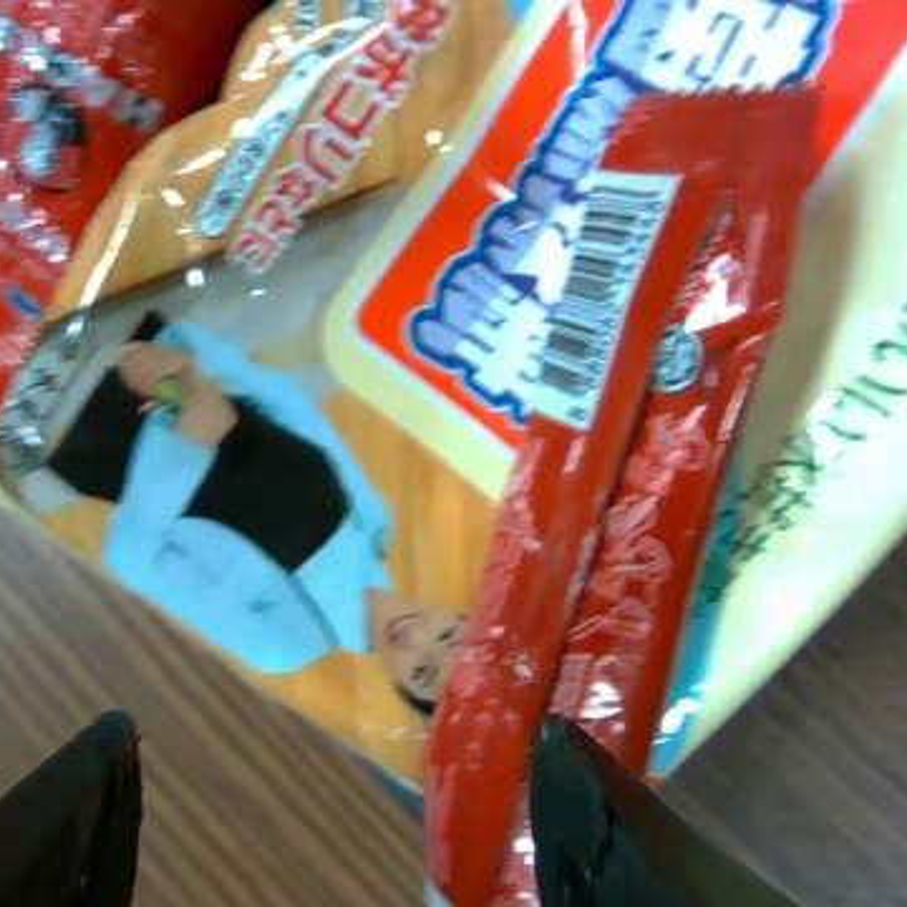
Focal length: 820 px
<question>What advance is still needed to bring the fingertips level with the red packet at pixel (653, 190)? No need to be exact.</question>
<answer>Around 3 centimeters to go.</answer>
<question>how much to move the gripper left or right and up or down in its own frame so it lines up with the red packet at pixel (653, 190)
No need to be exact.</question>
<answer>It's 4 centimeters to the right and 6 centimeters up in the gripper's frame.</answer>
